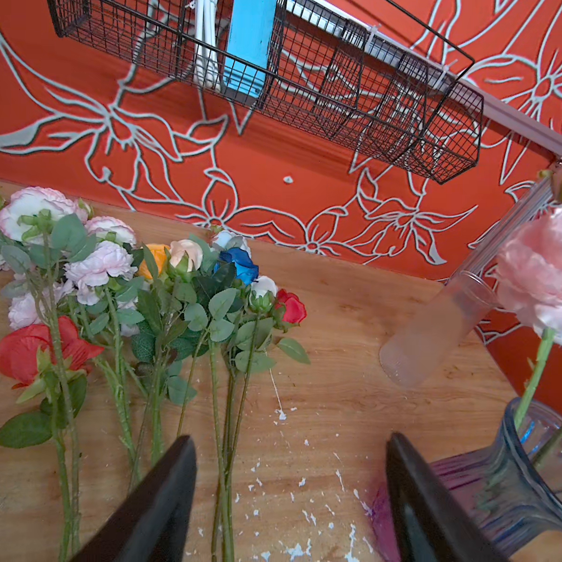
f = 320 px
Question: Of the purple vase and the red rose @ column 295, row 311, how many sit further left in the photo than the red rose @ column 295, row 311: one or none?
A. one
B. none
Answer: B

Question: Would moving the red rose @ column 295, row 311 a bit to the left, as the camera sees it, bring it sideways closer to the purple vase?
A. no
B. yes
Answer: A

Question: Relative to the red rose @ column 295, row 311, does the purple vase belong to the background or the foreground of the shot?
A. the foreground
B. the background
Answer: A

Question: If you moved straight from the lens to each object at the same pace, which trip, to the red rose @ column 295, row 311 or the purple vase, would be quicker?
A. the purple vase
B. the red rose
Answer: A

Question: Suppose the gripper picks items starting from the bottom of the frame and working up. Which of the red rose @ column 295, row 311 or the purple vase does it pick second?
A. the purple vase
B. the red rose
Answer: B

